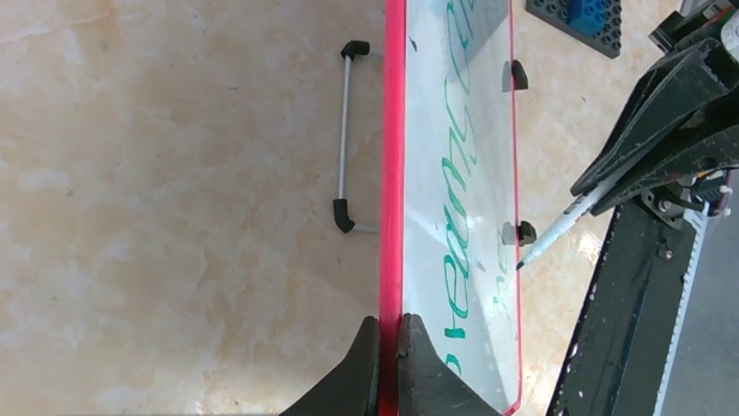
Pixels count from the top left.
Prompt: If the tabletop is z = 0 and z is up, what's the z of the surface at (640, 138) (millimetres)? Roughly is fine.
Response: 195 mm

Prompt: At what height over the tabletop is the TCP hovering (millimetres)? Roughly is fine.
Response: 222 mm

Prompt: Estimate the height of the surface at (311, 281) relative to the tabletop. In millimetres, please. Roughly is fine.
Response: 0 mm

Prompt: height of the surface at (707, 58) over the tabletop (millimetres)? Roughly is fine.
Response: 246 mm

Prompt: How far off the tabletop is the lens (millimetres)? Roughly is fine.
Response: 356 mm

